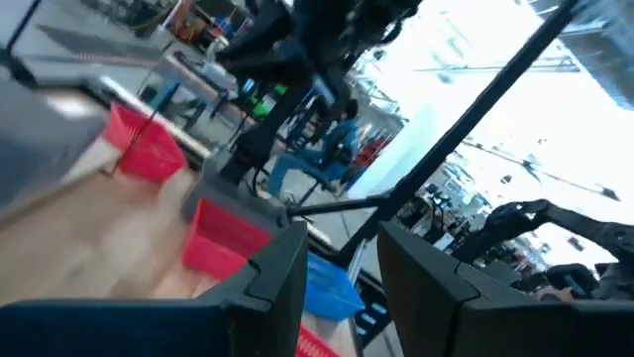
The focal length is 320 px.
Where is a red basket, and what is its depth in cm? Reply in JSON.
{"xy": [153, 160], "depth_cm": 56.6}
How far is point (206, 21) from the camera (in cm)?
430.3
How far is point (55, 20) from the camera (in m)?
3.191
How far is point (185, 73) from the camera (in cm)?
166.0
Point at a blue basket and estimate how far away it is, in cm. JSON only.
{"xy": [333, 301], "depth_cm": 59.7}
